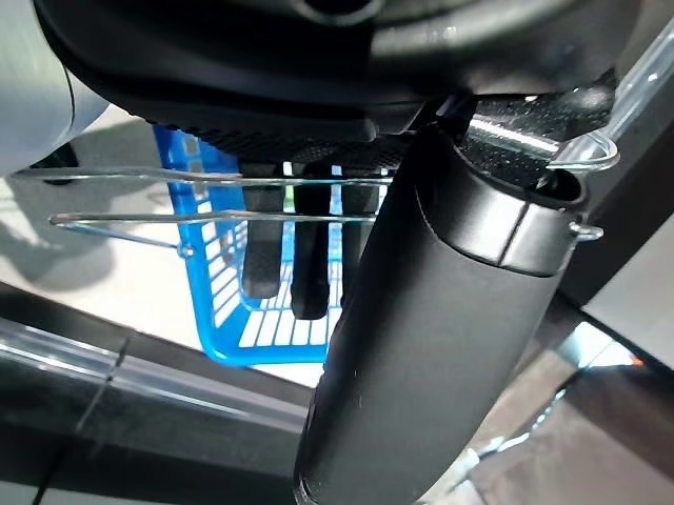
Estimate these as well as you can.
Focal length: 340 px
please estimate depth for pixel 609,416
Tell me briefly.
Maybe 31.2 inches.
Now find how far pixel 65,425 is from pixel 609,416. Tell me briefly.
Around 43.8 inches.
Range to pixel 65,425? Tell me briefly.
Approximately 22.2 inches.
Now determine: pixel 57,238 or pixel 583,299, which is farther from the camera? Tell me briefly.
Probably pixel 583,299.
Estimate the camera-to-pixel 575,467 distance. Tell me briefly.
31.4 inches from the camera.
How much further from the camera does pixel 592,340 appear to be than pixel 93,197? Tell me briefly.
Around 9.9 inches deeper.
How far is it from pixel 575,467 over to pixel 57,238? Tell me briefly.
Somewhere around 46.6 inches.
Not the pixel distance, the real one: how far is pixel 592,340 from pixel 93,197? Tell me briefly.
About 42.8 inches.
